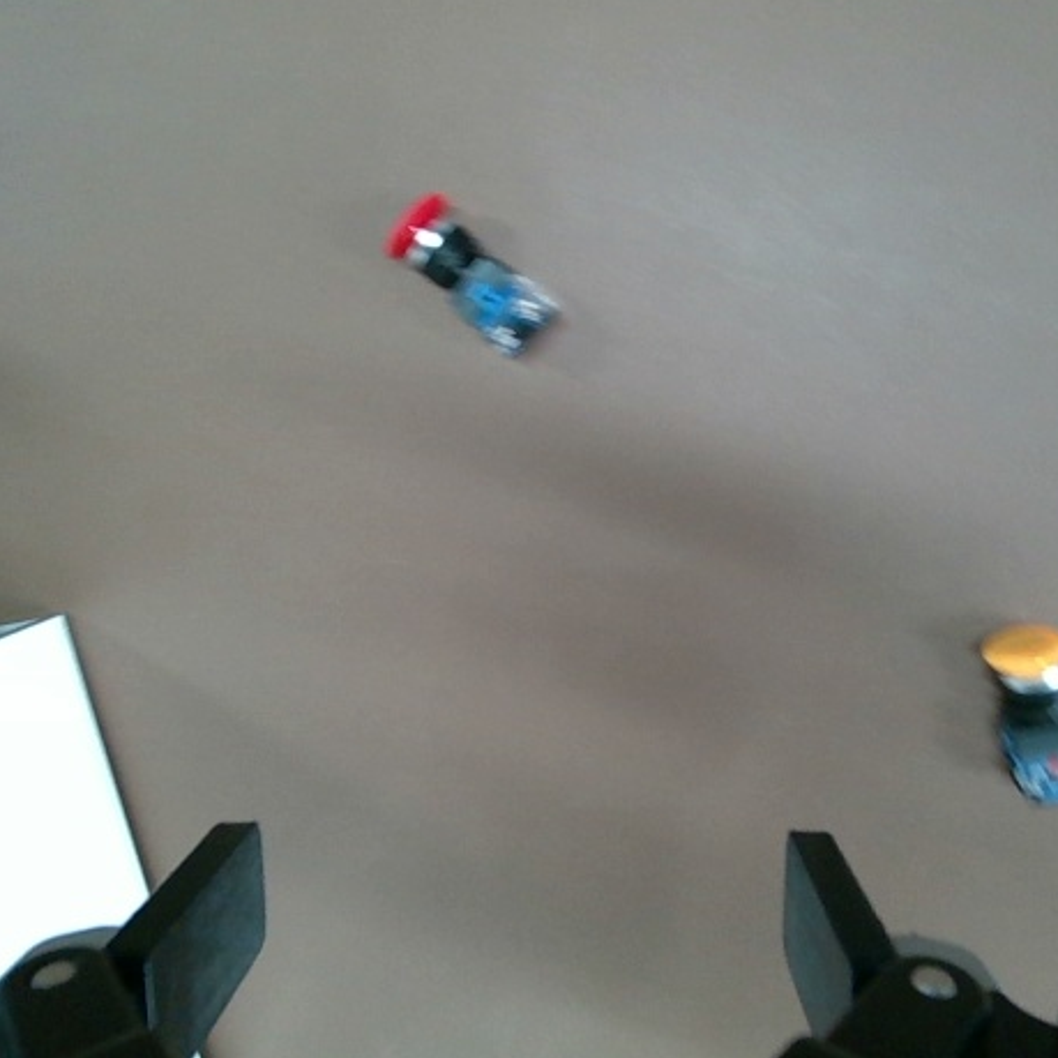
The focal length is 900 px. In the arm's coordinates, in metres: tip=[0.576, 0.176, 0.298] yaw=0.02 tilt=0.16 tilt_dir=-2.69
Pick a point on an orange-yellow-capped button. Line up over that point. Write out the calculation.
Orange-yellow-capped button: at (1024, 651)
Spot straight below the gripper: (650, 538)
Offset right in the picture ≈ 0.180 m
Offset up in the picture ≈ -0.048 m
Picture right, in the arm's axes = (cos(yaw), sin(yaw)) = (cos(0.02), sin(0.02)) = (1.000, 0.020)
Picture up, in the arm's axes = (-sin(yaw), cos(yaw)) = (-0.020, 1.000)
Move = offset right × picture right + offset up × picture up = 0.180 × (1.000, 0.020) + (-0.048) × (-0.020, 1.000) = (0.181, -0.044) m
New position = tip + move = (0.576, 0.176) + (0.181, -0.044) = (0.757, 0.132) m
Length of the move = √(0.181² + (-0.044)²) = 0.186 m
Lined up already (within 0.02 m)? 0.186 ≥ 0.02, so no
